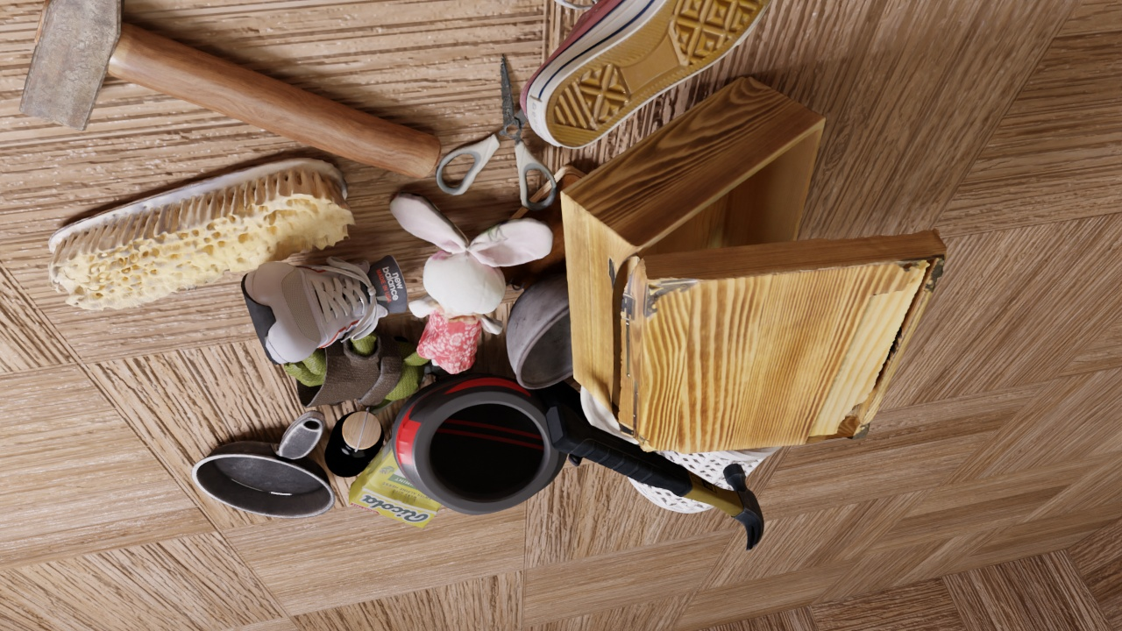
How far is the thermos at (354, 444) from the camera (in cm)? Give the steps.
Opposite edges: (354, 412), (354, 477)
Real size parallel to the image plane ~ 8.0 cm
Apparent size = 477 - 412 = 65 px
Focal length ~ 800 px
Distance = focal length * real size / apparent size = 800 * 8.0 / 65 = 98.5 cm
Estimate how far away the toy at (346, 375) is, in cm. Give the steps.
Opposite edges: (298, 395), (429, 361)
Real size parallel to the image plane ~ 15.3 cm
Apparent size = sqrt((429 - 298)**2 + (395 - 361)**2) = 135 px
Distance = focal length * real size / apparent size = 800 * 15.3 / 135 = 90.7 cm
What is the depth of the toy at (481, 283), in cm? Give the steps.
Opposite edges: (432, 204), (432, 363)
Real size parallel to the image plane ~ 15.9 cm
Apparent size = 363 - 204 = 159 px
Distance = focal length * real size / apparent size = 800 * 15.9 / 159 = 80.0 cm
